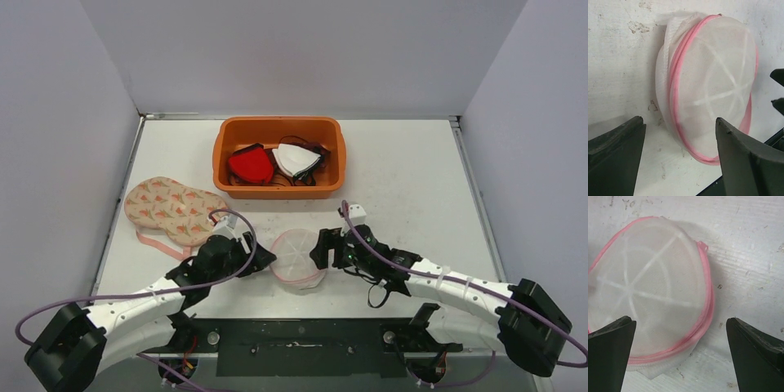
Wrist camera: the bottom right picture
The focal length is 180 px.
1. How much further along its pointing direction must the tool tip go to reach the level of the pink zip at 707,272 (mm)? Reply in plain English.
Ignoring sideways offset, the pink zip at 707,272 is ahead of the fingertips along the gripper's pointing direction by 48 mm.
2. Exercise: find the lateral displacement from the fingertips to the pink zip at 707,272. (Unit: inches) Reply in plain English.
To be in line with the pink zip at 707,272, the fingertips should slide 1.0 in right.
